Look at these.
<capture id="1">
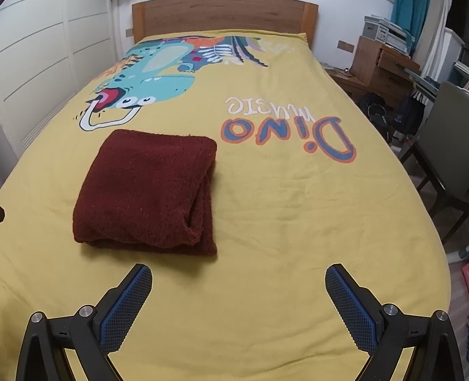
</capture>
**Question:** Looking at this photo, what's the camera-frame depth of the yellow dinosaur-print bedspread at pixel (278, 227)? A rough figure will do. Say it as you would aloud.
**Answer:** thirty-three centimetres

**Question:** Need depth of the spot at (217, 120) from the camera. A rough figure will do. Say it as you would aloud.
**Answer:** fifty-three centimetres

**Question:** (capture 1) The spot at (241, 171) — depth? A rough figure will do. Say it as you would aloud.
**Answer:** forty-one centimetres

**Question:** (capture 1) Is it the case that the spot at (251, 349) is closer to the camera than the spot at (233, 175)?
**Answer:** yes

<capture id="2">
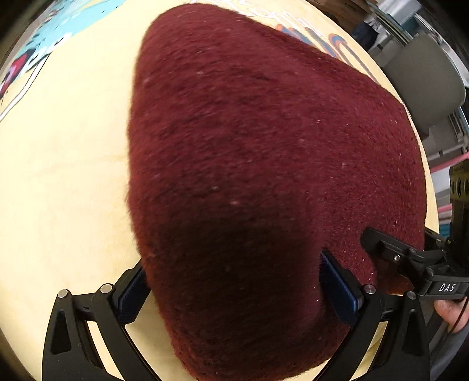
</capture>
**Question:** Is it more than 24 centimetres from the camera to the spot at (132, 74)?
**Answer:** no

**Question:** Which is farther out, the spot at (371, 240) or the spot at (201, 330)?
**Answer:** the spot at (371, 240)

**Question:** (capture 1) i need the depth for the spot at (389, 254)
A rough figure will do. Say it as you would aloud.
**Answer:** twenty-nine centimetres

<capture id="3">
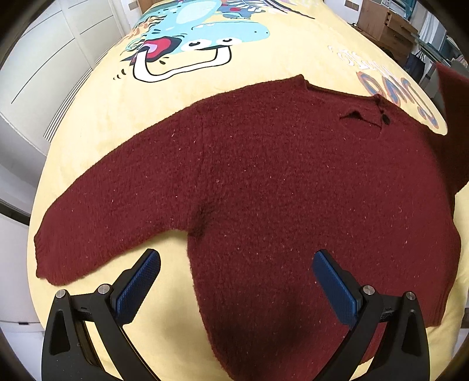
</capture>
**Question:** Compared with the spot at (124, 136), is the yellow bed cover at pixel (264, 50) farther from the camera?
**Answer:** yes

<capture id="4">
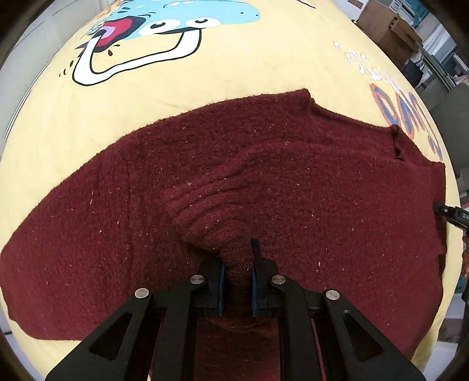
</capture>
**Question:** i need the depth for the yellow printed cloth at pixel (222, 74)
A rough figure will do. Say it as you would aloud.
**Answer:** seventeen centimetres

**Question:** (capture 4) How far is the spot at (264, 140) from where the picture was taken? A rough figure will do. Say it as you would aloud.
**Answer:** fourteen centimetres

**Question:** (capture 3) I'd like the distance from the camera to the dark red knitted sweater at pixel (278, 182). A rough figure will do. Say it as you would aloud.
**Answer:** nineteen centimetres

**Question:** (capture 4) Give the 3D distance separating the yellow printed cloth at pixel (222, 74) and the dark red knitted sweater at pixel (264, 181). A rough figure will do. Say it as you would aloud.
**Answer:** fourteen centimetres

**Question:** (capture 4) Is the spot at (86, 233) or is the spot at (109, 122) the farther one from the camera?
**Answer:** the spot at (109, 122)

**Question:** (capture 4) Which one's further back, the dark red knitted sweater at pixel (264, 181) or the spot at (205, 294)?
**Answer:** the dark red knitted sweater at pixel (264, 181)

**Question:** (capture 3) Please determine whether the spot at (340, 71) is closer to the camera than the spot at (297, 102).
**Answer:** no

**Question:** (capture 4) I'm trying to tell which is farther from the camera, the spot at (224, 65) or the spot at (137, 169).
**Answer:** the spot at (224, 65)

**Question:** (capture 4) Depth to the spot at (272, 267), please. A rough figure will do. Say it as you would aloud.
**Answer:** nine centimetres

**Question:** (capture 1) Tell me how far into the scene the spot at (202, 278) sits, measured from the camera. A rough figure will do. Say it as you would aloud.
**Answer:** twenty-eight centimetres

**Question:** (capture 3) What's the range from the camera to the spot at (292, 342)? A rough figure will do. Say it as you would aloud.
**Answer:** fourteen centimetres

